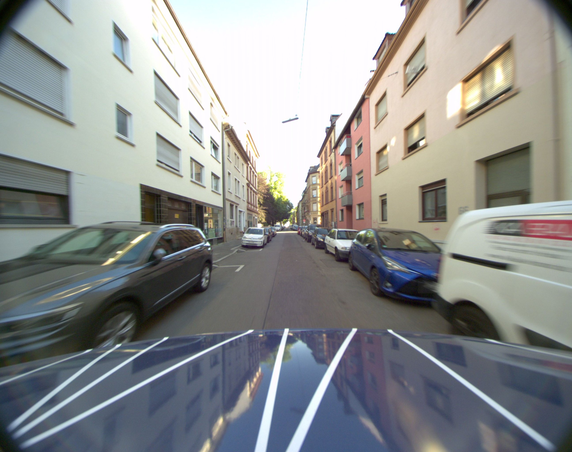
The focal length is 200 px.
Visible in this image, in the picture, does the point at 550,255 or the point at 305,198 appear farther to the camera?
the point at 305,198

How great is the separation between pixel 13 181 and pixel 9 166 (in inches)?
11.3

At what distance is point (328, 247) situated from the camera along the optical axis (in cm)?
1015

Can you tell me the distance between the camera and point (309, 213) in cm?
5612

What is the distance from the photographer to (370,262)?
4.71 m

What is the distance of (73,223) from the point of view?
211 inches

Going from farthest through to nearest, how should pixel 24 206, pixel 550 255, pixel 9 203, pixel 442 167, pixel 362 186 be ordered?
pixel 362 186 > pixel 442 167 > pixel 24 206 > pixel 9 203 > pixel 550 255

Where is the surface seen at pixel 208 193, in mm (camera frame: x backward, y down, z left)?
(-14469, -2518, 5687)

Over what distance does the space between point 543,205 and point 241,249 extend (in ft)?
43.3

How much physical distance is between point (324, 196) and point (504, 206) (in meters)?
27.7

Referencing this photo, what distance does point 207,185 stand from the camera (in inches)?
568

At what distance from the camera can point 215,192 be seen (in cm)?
1633

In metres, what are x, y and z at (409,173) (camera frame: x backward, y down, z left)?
(-10.14, -2.78, -6.17)

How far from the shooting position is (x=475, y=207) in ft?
21.7

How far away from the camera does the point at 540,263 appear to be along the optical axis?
167 cm

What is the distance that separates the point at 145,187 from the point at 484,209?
1229 centimetres

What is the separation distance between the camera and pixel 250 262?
9661 mm

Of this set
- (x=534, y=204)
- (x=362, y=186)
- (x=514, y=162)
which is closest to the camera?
(x=534, y=204)

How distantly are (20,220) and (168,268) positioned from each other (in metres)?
4.09

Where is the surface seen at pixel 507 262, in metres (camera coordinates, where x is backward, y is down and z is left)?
(-1.90, 0.32, -2.09)

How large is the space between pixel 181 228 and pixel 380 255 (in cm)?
1060

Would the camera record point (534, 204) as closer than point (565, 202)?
No

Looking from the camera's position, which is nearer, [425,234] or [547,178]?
[547,178]
